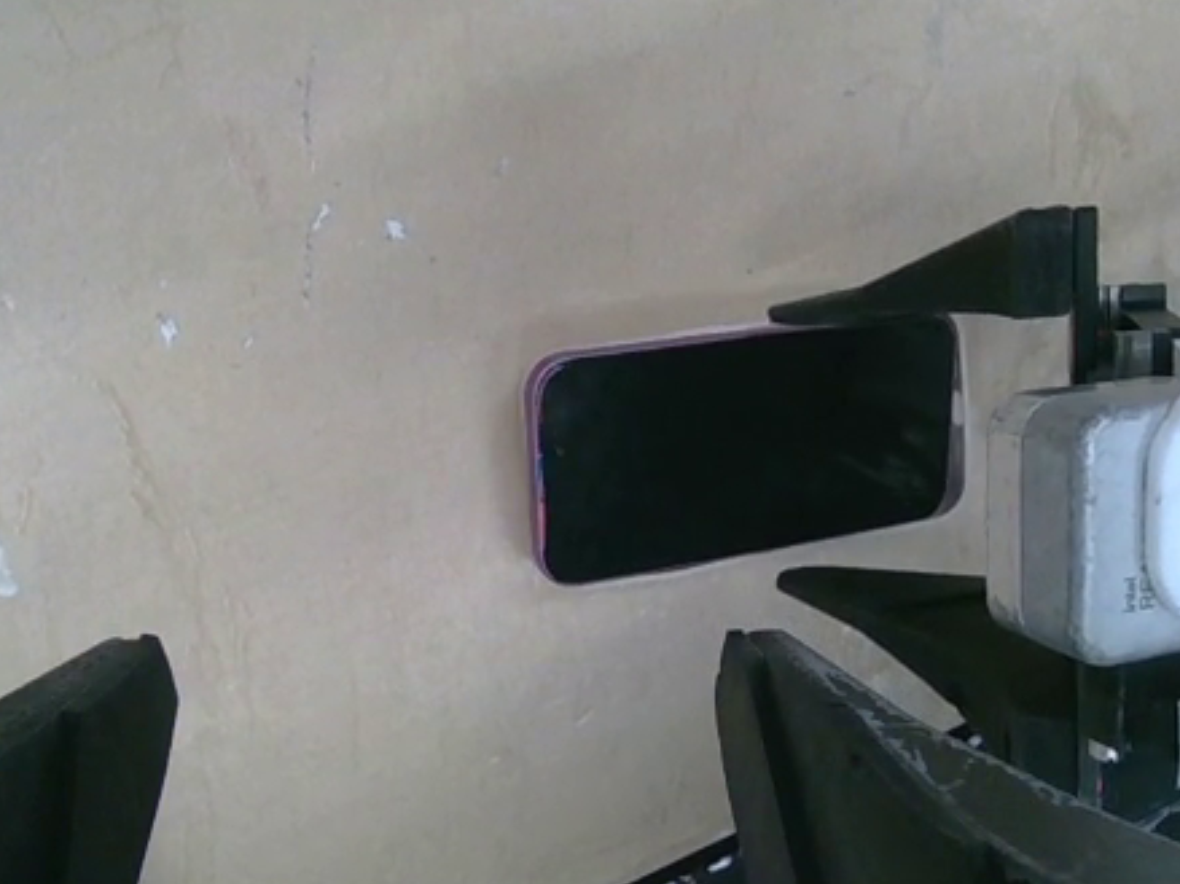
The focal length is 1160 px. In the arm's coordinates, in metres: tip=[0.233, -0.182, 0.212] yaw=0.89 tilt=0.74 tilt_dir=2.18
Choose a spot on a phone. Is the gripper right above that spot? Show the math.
Phone: pixel (764, 436)
Where the gripper would land: (314, 462)
Error right in the picture ≈ 0.136 m
Error up in the picture ≈ 0.006 m
Picture right, in the arm's axes = (cos(yaw), sin(yaw)) = (cos(0.89), sin(0.89)) = (0.629, 0.777)
Picture up, in the arm's axes = (-sin(yaw), cos(yaw)) = (-0.777, 0.629)
Move = error right × picture right + error up × picture up = 0.136 × (0.629, 0.777) + 0.006 × (-0.777, 0.629) = (0.081, 0.109) m
New position = tip + move = (0.233, -0.182) + (0.081, 0.109) = (0.314, -0.073) m
Length of the move = √(0.081² + 0.109²) = 0.136 m
Lined up (within 0.02 m)? 0.136 ≥ 0.02, so no
